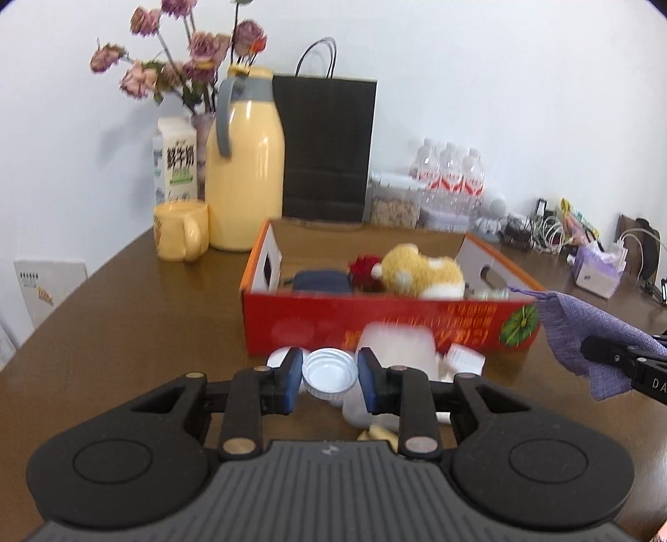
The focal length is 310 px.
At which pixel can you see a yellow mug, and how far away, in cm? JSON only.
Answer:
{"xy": [181, 236], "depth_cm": 43.1}

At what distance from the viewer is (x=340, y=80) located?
1.724 feet

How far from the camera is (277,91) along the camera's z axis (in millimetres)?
536

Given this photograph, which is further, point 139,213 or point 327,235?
point 139,213

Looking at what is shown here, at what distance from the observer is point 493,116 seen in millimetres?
660

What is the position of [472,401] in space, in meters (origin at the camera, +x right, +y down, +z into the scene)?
(0.040, 0.035, 0.077)

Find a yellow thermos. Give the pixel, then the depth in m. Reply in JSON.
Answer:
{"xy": [246, 167], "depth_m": 0.453}

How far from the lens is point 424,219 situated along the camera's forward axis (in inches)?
26.09

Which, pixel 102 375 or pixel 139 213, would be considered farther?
pixel 139 213

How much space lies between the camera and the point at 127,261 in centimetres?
43.4

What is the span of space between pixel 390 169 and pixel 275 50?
0.405 m

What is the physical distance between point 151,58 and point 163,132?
0.318 meters

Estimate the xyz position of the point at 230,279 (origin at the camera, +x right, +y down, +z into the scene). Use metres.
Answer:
(-0.138, 0.001, 0.413)

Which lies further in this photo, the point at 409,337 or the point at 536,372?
the point at 536,372

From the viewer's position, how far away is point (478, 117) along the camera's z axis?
66.2cm

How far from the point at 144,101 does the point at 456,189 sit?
81.1cm

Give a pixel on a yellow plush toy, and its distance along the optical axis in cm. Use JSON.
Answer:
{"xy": [421, 271], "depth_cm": 34.0}

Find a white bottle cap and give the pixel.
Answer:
(330, 372)

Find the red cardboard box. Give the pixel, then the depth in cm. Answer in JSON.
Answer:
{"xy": [306, 321], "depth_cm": 25.9}

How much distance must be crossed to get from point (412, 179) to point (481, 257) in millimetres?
296

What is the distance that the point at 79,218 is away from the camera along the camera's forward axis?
685 millimetres

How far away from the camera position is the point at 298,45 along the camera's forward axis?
567 millimetres

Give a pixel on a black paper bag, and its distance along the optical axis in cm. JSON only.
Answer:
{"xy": [329, 150], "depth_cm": 58.7}
